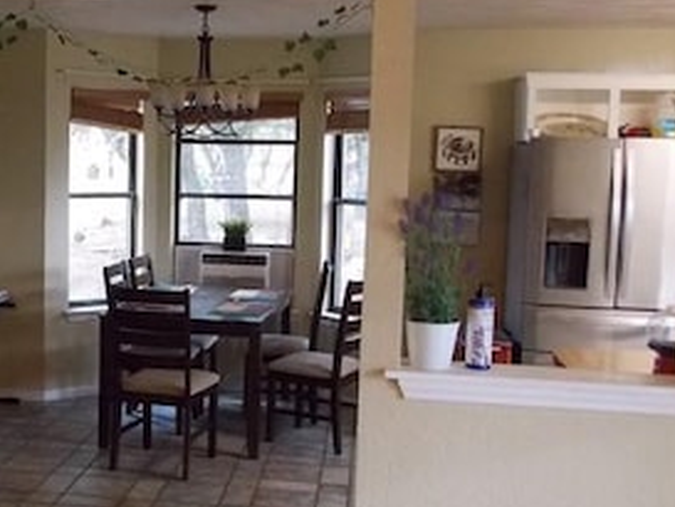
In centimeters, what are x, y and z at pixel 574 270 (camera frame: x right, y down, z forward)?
(121, 9, 531)

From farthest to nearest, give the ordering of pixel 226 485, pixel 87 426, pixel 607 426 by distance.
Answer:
1. pixel 87 426
2. pixel 226 485
3. pixel 607 426

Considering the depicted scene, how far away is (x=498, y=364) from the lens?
2772 millimetres

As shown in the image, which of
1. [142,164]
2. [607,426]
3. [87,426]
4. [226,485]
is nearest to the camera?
[607,426]

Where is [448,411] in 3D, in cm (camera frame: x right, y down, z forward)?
(28, 41, 261)

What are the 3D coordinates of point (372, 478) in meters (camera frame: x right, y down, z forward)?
(0.08, 0.60, 2.62)

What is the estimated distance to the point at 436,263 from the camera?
2594mm

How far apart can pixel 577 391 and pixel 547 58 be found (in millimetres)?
3635

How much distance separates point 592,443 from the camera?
261cm

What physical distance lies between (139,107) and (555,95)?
2.69 metres

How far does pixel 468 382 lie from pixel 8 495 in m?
2.72

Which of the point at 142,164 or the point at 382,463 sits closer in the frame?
the point at 382,463

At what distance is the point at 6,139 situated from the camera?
593 centimetres

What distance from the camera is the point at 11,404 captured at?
596cm

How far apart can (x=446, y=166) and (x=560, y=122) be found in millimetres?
683

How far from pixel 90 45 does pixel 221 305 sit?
2.00m

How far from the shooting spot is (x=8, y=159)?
19.5 feet

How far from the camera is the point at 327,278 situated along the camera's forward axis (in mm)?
6281

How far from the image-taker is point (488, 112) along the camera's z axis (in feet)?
19.4

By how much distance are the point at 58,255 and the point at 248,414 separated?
179cm

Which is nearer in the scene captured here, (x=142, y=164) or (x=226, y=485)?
(x=226, y=485)

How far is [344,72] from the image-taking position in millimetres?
6436
